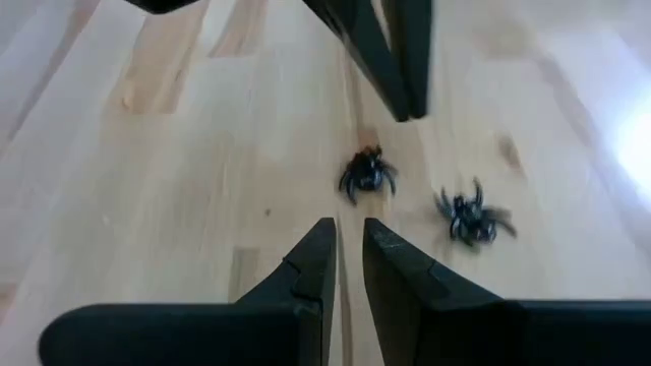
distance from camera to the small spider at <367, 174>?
The camera is separated from the small spider at <367, 174> by 15.2cm.
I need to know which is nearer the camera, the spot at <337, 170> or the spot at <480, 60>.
Of the spot at <337, 170> and the spot at <480, 60>, nearest the camera position is the spot at <337, 170>.
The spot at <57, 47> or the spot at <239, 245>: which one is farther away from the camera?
Between the spot at <57, 47> and the spot at <239, 245>, the greater distance from the camera belongs to the spot at <57, 47>.
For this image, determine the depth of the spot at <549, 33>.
The depth of the spot at <549, 33> is 20.4cm.
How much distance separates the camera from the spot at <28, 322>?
The spot at <28, 322> appears at a camera distance of 12.4cm.
